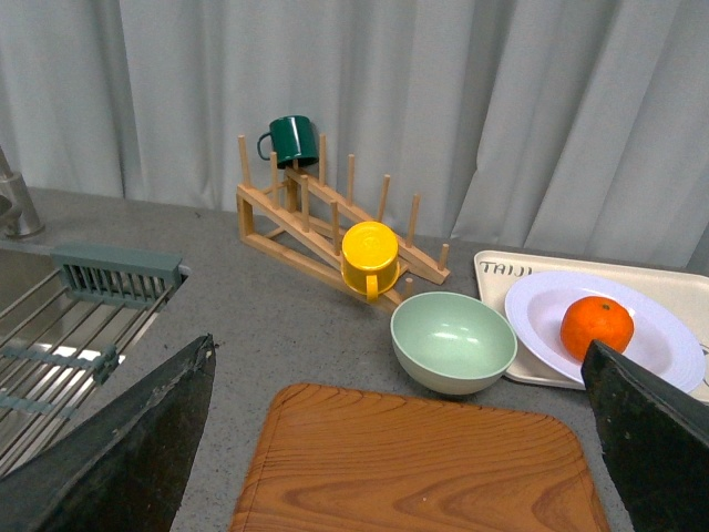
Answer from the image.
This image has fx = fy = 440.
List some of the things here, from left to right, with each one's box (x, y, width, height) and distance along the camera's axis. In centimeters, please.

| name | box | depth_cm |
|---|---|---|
| metal sink rack | [0, 244, 183, 233] | 61.2 |
| brown wooden cutting board | [229, 385, 380, 147] | 39.5 |
| wooden dish rack | [236, 134, 214, 177] | 74.4 |
| dark green mug | [257, 115, 61, 53] | 69.2 |
| yellow mug | [341, 221, 59, 82] | 52.0 |
| light green bowl | [390, 291, 127, 104] | 53.3 |
| beige tray | [474, 250, 235, 155] | 67.5 |
| white plate | [505, 272, 201, 120] | 62.2 |
| orange fruit | [559, 296, 76, 65] | 49.9 |

